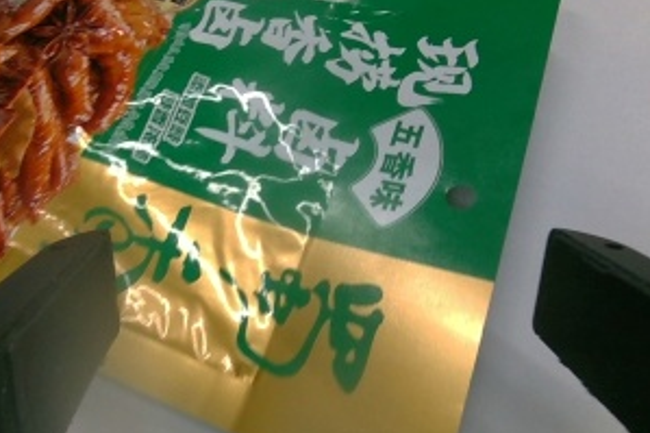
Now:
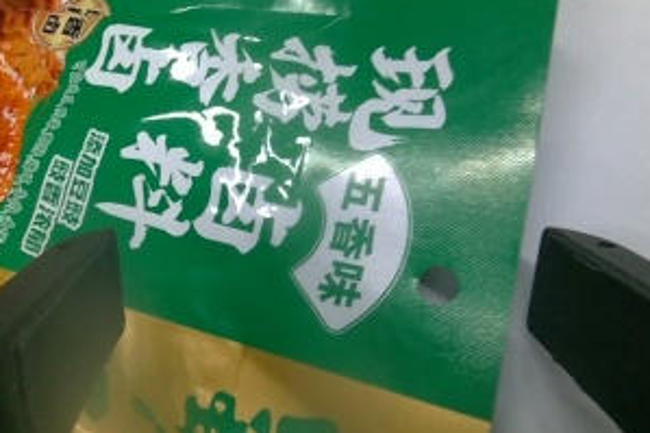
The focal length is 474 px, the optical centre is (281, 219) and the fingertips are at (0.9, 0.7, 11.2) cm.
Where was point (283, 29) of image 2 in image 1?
[350, 16]
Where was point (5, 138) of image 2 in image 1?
[120, 74]
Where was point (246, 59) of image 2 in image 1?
[321, 35]
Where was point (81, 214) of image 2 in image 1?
[182, 134]
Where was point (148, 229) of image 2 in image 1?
[237, 150]
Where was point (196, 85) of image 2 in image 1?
[281, 50]
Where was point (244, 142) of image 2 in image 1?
[316, 94]
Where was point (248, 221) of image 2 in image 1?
[316, 149]
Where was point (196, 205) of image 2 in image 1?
[277, 135]
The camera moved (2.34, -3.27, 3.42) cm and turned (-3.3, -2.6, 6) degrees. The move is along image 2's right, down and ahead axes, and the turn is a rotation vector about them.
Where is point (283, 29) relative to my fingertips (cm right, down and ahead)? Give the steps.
Match in image 1: (350, 16)
Lens distortion: small
Without the rotation = (350, 16) rotated by (3.3, 2.6, -6) degrees = (350, -26)
Shift in x = 350 − 283 = 67 px
Pixels from centre = 350 − 281 = 69 px
Depth = (focal length × move right − pixels from centre × move ahead) / shift = (474 × 2.34 − 69 × 3.42) / 67 = (1109.16 − 235.98) / 67 = 873.18 / 67 = 13.0 cm
Right of the camera = (x − centre x) × depth / focal length = (283 − 281) × 13.0 / 474 = 0.1 cm
Down from the camera = (y − centre y) × depth / focal length = (29 − 219) × 13.0 / 474 = -5.2 cm
From the fingertips = (right, down, depth) − fingertips = (0.1, -5.2, 13.0) − (0.9, 0.7, 11.2) = (-0.8, -5.9, 1.8) cm
Between the fingers? no
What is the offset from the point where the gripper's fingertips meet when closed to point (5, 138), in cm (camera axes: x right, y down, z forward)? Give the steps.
Match in image 1: (120, 74)
Lens distortion: small
Without the rotation = (120, 74) rotated by (3.3, 2.6, -6) degrees = (125, 63)
Shift in x = 125 − 5 = 120 px
Pixels from centre = 125 − 281 = -156 px
Depth = (focal length × move right − pixels from centre × move ahead) / shift = (474 × 2.34 − (-156) × 3.42) / 120 = (1109.16 − (-533.52)) / 120 = 1642.68 / 120 = 13.7 cm
Right of the camera = (x − centre x) × depth / focal length = (5 − 281) × 13.7 / 474 = -8.0 cm
Down from the camera = (y − centre y) × depth / focal length = (138 − 219) × 13.7 / 474 = -2.3 cm
From the fingertips = (right, down, depth) − fingertips = (-8.0, -2.3, 13.7) − (0.9, 0.7, 11.2) = (-8.9, -3.0, 2.5) cm
Between the fingers? no
